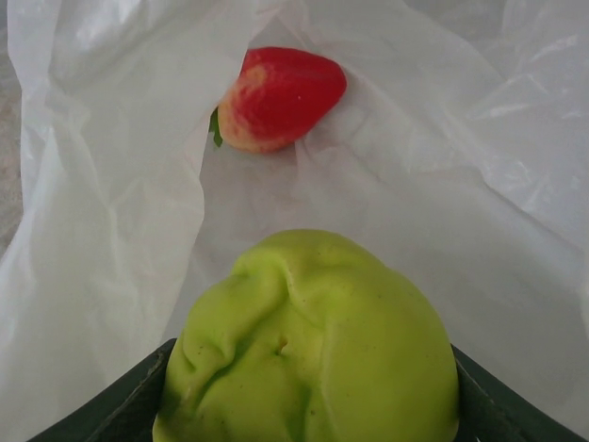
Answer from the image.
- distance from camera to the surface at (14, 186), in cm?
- Roughly 29.3 cm.
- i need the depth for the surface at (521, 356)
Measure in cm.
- It's about 15.3 cm away.
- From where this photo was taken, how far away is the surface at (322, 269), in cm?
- 8.3 cm or so.
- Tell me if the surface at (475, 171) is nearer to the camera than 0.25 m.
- yes
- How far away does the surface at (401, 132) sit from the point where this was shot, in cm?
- Roughly 21.0 cm.
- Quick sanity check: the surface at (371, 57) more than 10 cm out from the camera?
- yes
